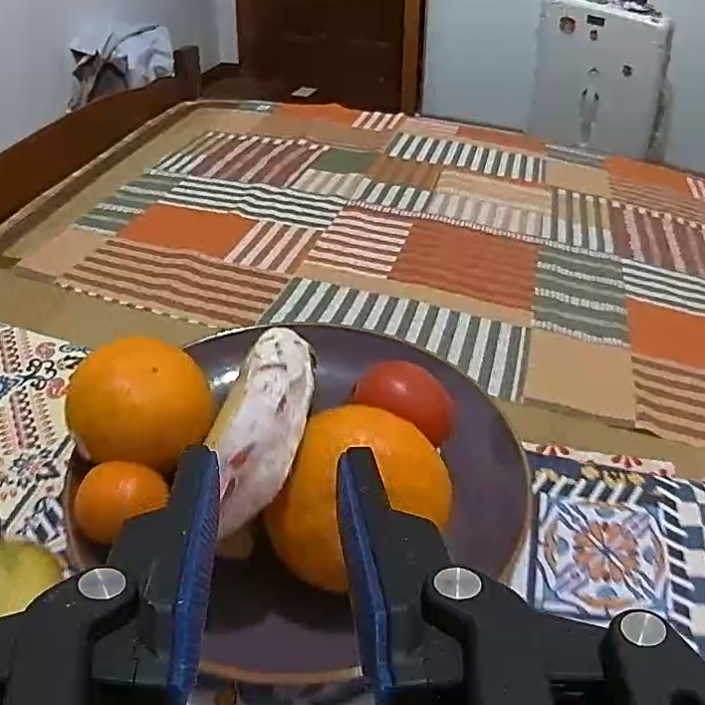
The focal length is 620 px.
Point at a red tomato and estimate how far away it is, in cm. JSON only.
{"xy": [401, 388], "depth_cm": 24.4}
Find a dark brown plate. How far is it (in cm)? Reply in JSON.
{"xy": [275, 626], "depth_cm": 20.2}
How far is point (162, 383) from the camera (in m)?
0.244
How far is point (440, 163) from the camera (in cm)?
102.4
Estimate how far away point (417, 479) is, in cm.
19.1
